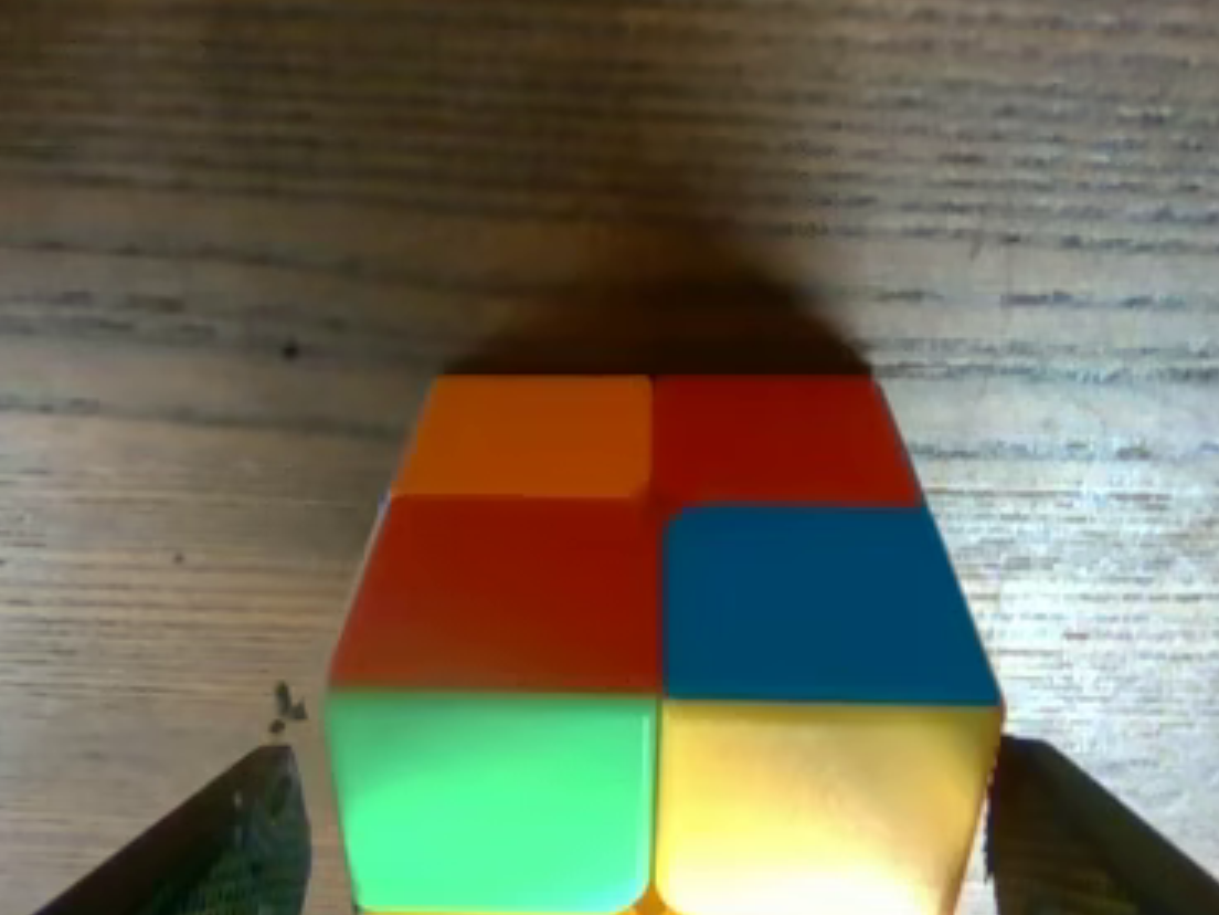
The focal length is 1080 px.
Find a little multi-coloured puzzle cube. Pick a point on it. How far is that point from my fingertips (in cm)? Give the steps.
Where the fingertips would meet: pixel (617, 805), depth ≈ 9.5 cm
Little multi-coloured puzzle cube: pixel (670, 711), depth ≈ 8.0 cm
Forward = object depth − fingertip depth = 8.0 − 9.5 = -1.5 cm
Right of the fingertips ≈ 0.4 cm
Down from the fingertips ≈ -1.3 cm
Distance = √(forward² + right² + down²) = √((-1.5)² + 0.4² + (-1.3)²) = 2.0 cm
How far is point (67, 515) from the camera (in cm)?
13.1
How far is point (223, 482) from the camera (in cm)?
12.8
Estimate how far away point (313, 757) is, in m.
0.151
